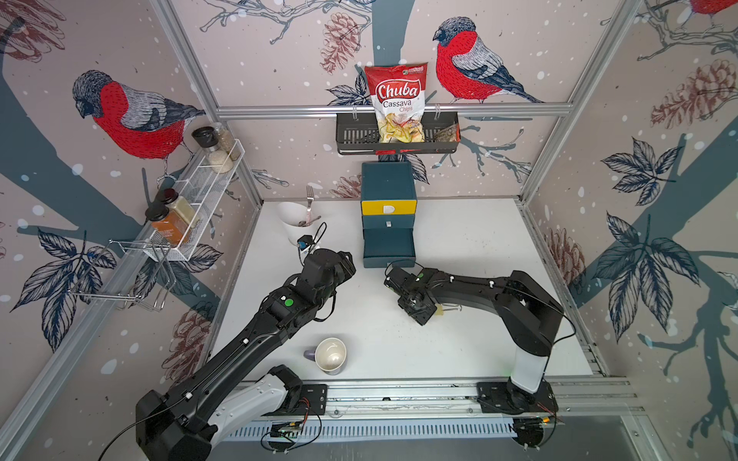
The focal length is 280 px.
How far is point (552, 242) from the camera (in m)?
1.096
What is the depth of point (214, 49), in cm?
81.7
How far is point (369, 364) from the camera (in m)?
0.807
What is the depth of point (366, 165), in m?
1.032
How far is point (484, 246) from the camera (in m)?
1.071
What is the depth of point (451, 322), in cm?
88.1
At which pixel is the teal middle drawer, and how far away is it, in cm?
(391, 221), 100.2 cm
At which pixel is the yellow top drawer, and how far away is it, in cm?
(390, 207), 94.4 cm
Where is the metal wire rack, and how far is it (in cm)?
(126, 275), 59.4 cm
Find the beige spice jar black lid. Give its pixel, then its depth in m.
(170, 198), 0.654 m
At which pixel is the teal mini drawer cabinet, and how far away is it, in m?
(388, 200), 0.921 m
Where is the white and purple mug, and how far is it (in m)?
(330, 354), 0.817 m
